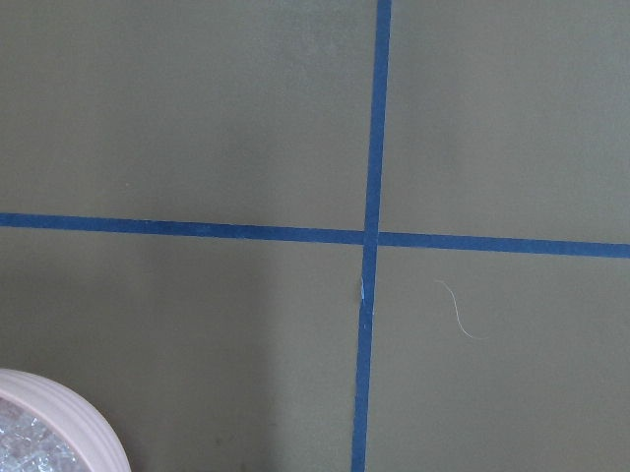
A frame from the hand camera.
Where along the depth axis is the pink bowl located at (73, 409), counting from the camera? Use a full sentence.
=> The pink bowl located at (73, 409) sits 26.2 cm from the camera.
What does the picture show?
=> A plain grey surface divided by crossing blue lines, with part of a pale pink, rounded object in one corner.
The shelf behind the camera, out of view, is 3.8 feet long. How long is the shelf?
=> The shelf is 3.8 feet long.
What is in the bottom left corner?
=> It is part of a round object with a pale pink rim and a shiny, translucent-looking inside.
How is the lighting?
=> Dim but fairly even.
